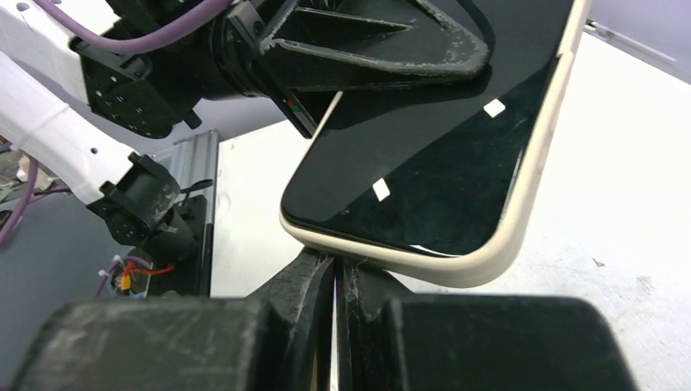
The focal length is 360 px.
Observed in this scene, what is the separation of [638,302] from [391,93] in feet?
1.145

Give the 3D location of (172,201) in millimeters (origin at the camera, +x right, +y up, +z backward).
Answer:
(-212, -7, -434)

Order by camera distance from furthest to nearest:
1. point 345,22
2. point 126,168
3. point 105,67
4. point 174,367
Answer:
point 126,168 > point 105,67 > point 345,22 > point 174,367

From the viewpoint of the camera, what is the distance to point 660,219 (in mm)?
373

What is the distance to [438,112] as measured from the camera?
0.105 metres

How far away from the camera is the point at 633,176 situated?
0.415 meters

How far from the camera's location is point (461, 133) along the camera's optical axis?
9.6cm

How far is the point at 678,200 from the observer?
15.05 inches

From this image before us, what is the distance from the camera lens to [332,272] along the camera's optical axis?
10.2 cm

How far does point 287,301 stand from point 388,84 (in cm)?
7.9

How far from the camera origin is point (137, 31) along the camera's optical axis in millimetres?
209

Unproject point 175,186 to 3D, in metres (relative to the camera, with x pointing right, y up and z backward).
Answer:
(-0.210, 0.011, -0.436)

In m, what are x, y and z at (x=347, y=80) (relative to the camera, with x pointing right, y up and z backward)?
(0.001, 0.041, -0.128)

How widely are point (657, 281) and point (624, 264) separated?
2.7 cm

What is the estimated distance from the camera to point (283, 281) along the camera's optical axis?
91mm

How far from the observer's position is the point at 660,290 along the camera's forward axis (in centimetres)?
32.6

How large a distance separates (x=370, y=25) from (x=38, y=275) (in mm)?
657

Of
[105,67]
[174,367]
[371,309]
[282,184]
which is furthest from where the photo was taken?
[282,184]

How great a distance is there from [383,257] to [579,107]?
558 mm

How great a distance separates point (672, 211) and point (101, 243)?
75.0 centimetres

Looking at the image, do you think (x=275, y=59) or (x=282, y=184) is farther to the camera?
(x=282, y=184)

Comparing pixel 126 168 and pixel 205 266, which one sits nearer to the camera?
pixel 126 168
